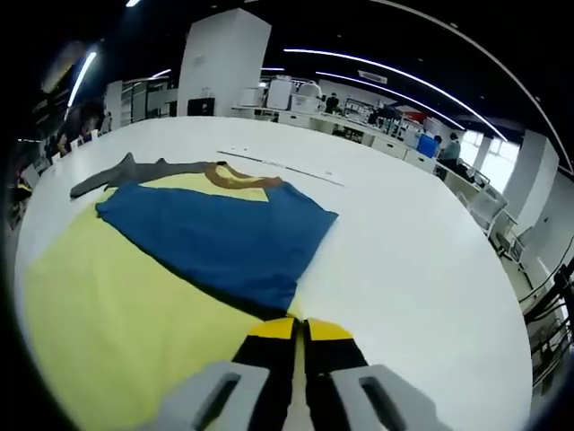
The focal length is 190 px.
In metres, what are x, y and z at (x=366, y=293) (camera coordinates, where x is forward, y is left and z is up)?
(0.152, -0.061, -0.056)

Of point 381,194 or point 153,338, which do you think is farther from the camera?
point 381,194

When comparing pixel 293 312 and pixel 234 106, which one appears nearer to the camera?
pixel 293 312

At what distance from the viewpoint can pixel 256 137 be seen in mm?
537

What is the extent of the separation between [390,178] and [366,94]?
244.83 inches

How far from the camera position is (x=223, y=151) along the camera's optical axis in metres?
0.39

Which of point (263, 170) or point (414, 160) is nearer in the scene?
point (263, 170)

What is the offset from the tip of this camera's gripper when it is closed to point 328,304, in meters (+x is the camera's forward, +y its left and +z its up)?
(0.010, -0.014, -0.003)

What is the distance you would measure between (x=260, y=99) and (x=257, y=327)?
104.14 inches

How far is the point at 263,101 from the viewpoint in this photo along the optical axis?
80.39 inches

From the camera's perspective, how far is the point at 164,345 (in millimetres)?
84

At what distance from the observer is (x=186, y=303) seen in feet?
0.37

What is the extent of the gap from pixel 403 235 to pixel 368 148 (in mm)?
672

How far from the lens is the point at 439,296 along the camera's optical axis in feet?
0.51

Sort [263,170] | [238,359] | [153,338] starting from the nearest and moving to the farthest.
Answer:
[238,359], [153,338], [263,170]

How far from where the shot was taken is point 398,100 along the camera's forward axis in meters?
4.30

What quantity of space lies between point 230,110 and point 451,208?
2.88 metres

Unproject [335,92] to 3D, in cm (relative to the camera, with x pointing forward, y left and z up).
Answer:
(489.1, -127.5, 443.5)

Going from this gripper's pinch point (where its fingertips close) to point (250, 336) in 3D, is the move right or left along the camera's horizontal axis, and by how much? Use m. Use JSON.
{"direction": "left", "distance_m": 0.034}

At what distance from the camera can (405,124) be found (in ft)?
13.94

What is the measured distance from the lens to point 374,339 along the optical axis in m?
0.12

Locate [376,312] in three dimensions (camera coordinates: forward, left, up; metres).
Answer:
(0.137, -0.066, -0.069)

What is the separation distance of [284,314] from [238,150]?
0.40 m

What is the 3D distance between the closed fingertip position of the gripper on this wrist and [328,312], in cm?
1.6

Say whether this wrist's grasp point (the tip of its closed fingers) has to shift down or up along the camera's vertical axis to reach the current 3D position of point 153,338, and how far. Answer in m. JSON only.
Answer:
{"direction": "down", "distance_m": 0.018}

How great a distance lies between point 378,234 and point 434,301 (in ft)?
0.36

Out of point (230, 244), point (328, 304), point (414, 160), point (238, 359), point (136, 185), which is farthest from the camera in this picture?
point (414, 160)
